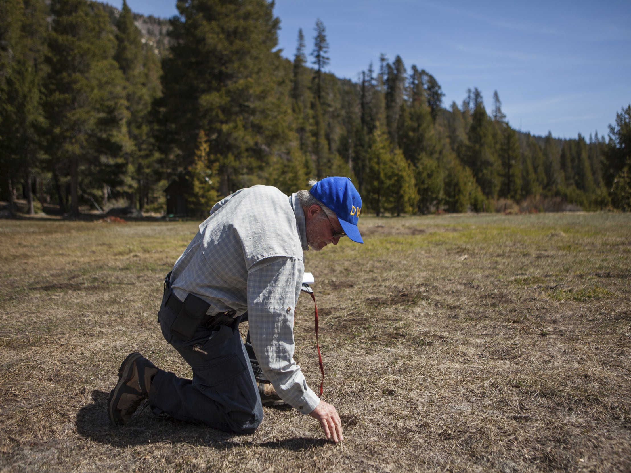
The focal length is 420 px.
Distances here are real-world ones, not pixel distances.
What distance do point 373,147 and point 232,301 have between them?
26914 mm

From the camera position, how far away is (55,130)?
77.6 feet

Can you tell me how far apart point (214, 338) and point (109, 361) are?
1.59 metres

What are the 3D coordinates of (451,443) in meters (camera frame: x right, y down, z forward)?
(0.72, 1.10, 2.23)

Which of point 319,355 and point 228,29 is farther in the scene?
point 228,29

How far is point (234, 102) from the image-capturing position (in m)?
24.7

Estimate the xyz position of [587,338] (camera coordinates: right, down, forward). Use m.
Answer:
(2.29, 0.86, 3.54)

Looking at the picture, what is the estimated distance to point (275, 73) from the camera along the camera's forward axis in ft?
97.5

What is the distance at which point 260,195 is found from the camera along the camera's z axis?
2.18 meters

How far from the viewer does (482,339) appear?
12.1ft

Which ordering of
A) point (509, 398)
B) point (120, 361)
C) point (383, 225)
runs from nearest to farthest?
point (509, 398) → point (120, 361) → point (383, 225)

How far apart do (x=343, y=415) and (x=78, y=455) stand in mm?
1443

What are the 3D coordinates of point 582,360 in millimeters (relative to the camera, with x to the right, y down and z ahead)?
(1976, 922, 3127)

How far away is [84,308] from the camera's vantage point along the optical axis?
4812 mm

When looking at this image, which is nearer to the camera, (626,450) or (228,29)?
(626,450)

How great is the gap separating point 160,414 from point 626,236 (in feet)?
33.5

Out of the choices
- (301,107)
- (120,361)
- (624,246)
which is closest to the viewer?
(120,361)

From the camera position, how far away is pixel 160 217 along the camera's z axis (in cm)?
3083

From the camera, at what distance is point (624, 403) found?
2496mm

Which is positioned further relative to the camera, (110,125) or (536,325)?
(110,125)

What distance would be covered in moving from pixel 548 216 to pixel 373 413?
63.1 ft

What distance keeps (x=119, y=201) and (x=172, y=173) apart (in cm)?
2235

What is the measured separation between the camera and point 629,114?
26012 millimetres
